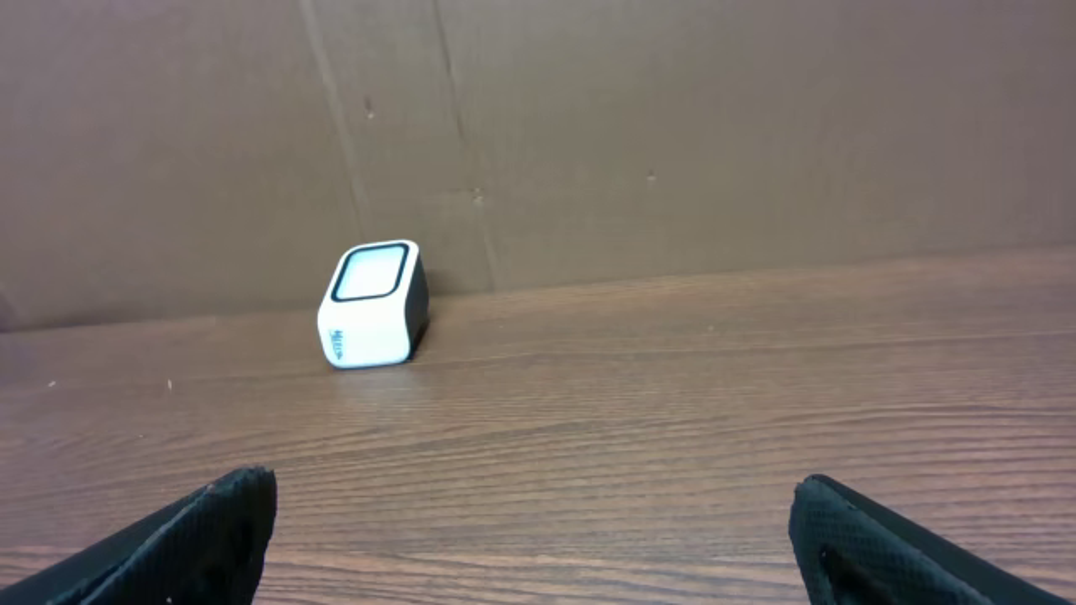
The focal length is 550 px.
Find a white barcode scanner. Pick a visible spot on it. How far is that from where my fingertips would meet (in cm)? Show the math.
Where the fingertips would meet: at (532, 500), depth ~ 9.5 cm
White barcode scanner: at (375, 305), depth ~ 52.3 cm
Forward = object depth - fingertip depth = 52.3 - 9.5 = 42.8 cm
Right of the fingertips ~ -15.1 cm
Down from the fingertips ~ -3.0 cm
Total distance = sqrt(forward**2 + right**2 + down**2) = sqrt(42.8**2 + (-15.1)**2 + (-3.0)**2) = 45.5 cm
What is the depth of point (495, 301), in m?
0.636
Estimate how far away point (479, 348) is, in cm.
53.9
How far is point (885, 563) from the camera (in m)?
0.070
